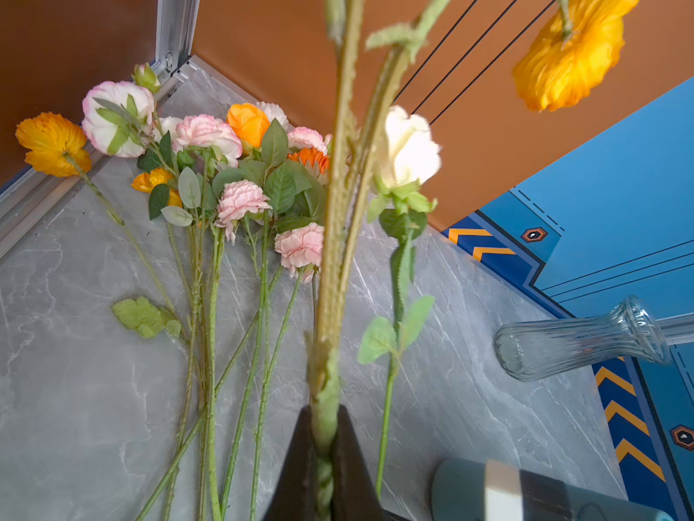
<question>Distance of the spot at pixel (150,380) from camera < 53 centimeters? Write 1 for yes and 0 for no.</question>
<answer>1</answer>
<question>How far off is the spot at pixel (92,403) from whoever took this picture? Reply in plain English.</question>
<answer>That's 23.9 centimeters.</answer>
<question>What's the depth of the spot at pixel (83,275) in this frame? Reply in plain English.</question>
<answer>The camera is 26.7 centimeters from the spot at pixel (83,275).</answer>
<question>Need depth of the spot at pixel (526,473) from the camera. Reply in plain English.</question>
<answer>Estimated at 20.5 centimeters.</answer>
